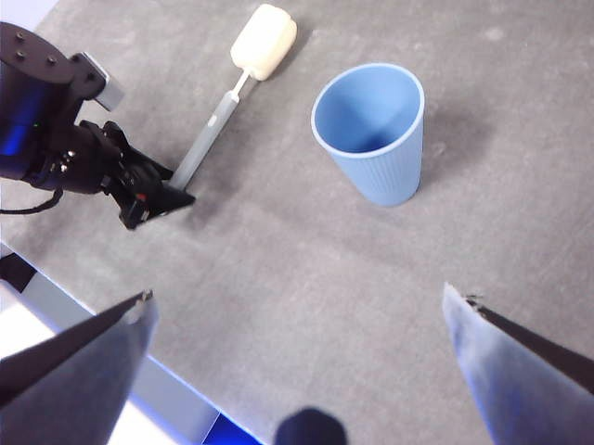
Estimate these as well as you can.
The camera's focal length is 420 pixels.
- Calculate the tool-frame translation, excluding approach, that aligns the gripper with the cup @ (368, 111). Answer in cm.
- right by 5.3cm, up by 3.2cm
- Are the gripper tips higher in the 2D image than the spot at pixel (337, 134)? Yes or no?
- no
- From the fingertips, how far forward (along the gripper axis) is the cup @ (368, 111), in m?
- 0.236m
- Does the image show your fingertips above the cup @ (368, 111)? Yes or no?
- no
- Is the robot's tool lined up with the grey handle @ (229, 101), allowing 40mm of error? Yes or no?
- no
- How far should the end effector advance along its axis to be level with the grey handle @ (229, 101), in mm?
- 384mm
